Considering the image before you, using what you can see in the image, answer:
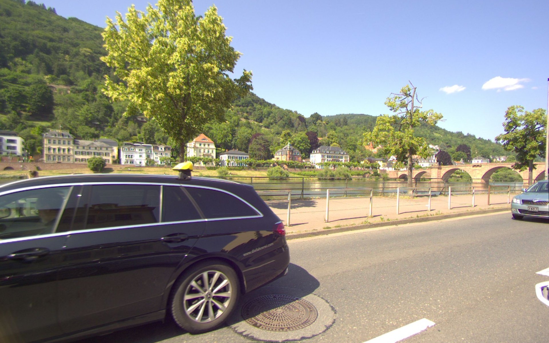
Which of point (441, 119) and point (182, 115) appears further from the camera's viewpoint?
point (441, 119)

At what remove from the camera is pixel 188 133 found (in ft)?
31.3

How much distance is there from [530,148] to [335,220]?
20.1 m

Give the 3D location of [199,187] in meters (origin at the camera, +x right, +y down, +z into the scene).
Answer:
(-0.83, 0.14, 3.05)

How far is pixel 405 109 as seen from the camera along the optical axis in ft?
51.3

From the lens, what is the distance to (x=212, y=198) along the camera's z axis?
294 cm

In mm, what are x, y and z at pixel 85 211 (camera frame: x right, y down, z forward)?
(-1854, 353, 2725)

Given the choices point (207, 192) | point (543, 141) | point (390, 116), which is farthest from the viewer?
point (543, 141)

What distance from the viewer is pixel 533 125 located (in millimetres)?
20682

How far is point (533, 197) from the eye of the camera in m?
9.66

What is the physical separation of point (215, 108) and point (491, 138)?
73.7 feet

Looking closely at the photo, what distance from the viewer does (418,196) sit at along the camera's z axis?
50.3 ft

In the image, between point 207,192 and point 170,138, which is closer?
point 207,192

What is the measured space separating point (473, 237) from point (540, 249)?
1.19 metres

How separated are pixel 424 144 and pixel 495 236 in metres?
9.70

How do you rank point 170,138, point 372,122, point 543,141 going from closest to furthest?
point 170,138
point 372,122
point 543,141

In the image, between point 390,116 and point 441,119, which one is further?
point 390,116

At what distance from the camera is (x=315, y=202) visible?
470 inches

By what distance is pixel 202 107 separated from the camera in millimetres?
11177

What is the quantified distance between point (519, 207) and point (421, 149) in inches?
240

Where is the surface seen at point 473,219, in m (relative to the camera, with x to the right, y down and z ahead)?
(6.85, 1.53, 9.81)

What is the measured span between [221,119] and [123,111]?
11.7 feet

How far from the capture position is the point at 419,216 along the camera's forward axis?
9.72 meters
